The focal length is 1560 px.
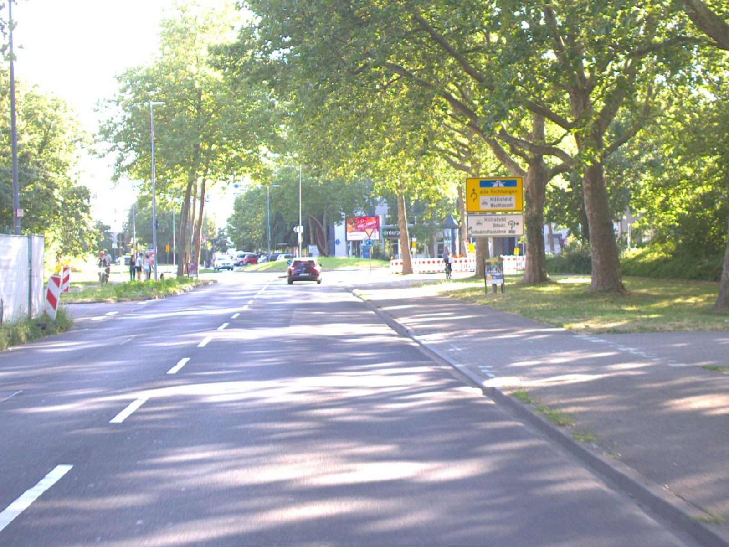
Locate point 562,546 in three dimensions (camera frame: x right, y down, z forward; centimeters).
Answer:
(115, 158, 911)

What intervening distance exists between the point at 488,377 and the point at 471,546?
12.4 m

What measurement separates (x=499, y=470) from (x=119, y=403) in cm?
707

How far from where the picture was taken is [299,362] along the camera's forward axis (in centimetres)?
2441

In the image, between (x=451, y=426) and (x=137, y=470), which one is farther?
(x=451, y=426)

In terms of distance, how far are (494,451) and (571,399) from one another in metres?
4.19

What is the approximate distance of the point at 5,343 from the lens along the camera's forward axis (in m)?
27.2

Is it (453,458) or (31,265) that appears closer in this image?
(453,458)

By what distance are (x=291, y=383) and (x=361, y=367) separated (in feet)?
10.7

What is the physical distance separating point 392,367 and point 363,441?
9379mm

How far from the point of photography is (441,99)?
151 feet

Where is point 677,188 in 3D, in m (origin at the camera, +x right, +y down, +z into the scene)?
(14.01, -3.79, 70.04)

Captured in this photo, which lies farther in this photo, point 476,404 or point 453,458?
point 476,404

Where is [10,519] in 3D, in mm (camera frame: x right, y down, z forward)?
(-2267, 1563, 9975)

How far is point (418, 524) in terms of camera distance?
9.77m

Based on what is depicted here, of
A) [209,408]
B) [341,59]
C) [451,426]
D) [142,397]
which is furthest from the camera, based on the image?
[341,59]

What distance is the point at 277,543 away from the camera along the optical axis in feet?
29.8

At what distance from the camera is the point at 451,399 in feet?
59.6

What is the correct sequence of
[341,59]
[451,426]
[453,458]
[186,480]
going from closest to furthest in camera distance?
[186,480] → [453,458] → [451,426] → [341,59]

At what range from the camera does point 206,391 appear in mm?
19281

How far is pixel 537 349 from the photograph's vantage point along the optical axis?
26.9 m

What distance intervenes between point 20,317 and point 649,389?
15.4 meters

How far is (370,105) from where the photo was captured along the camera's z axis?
169 feet
